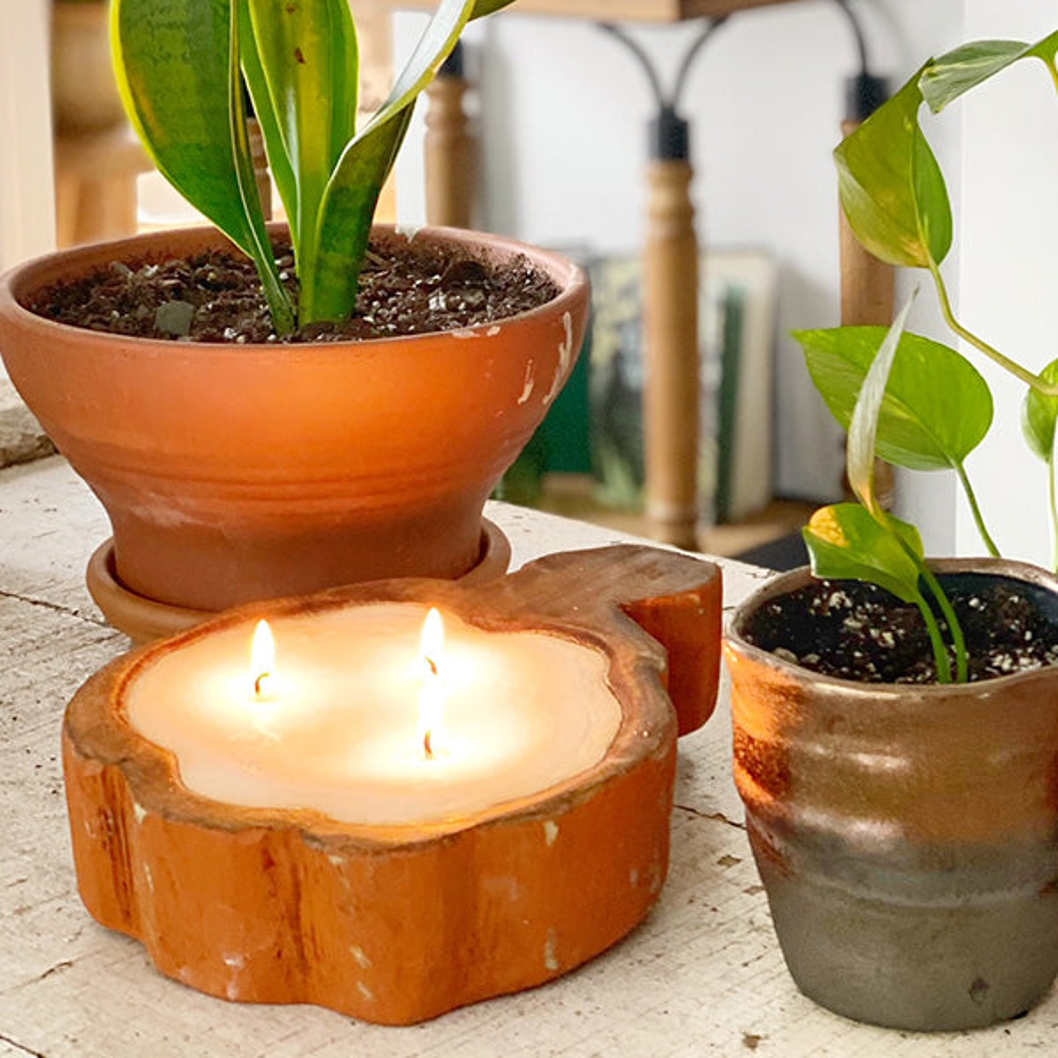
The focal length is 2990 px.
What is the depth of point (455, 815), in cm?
82.1
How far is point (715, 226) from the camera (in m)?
2.05
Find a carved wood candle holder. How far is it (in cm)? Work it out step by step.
Position in the image: (424, 859)
Opposite edges: (85, 891), (709, 706)
Apparent size = sqrt((709 - 85)^2 + (891 - 706)^2) = 651 px
Physical size ≈ 18.2 cm
Distance = focal length * physical size / apparent size = 2990 * 18.2 / 651 = 83.6 cm
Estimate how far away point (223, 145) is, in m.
1.03
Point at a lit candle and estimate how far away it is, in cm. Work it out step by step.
Position in the image: (378, 713)
Opposite edges: (127, 713), (618, 716)
Apparent size = sqrt((618 - 127)^2 + (716 - 713)^2) = 491 px
Physical size ≈ 14.4 cm
Distance = focal length * physical size / apparent size = 2990 * 14.4 / 491 = 87.7 cm
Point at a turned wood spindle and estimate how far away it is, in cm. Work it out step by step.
Position in the image: (672, 353)
Opposite edges: (669, 159), (672, 543)
Apparent size = sqrt((672 - 669)^2 + (543 - 159)^2) = 384 px
Physical size ≈ 24.7 cm
Distance = focal length * physical size / apparent size = 2990 * 24.7 / 384 = 192.3 cm
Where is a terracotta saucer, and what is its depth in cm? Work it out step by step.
Position in the image: (180, 618)
Opposite edges: (96, 603), (508, 558)
Apparent size = sqrt((508 - 96)^2 + (603 - 558)^2) = 414 px
Physical size ≈ 14.3 cm
Distance = focal length * physical size / apparent size = 2990 * 14.3 / 414 = 103.3 cm
